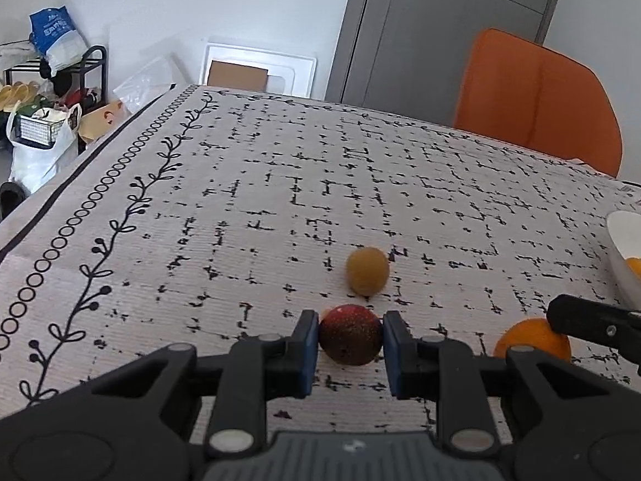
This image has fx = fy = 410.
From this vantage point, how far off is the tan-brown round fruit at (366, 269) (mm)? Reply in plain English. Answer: The distance from the camera to the tan-brown round fruit at (366, 269) is 228 millimetres.
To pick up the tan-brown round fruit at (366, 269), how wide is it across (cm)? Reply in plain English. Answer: The span of the tan-brown round fruit at (366, 269) from edge to edge is 2.5 centimetres.
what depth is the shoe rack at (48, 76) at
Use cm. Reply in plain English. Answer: The shoe rack at (48, 76) lies at roughly 129.6 centimetres from the camera.
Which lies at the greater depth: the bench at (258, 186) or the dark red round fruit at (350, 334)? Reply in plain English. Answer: In this photo, of the bench at (258, 186) and the dark red round fruit at (350, 334), the more distant one is the bench.
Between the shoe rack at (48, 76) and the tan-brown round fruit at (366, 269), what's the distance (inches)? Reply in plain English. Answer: The 3D distance between the shoe rack at (48, 76) and the tan-brown round fruit at (366, 269) comes to 70.8 inches.
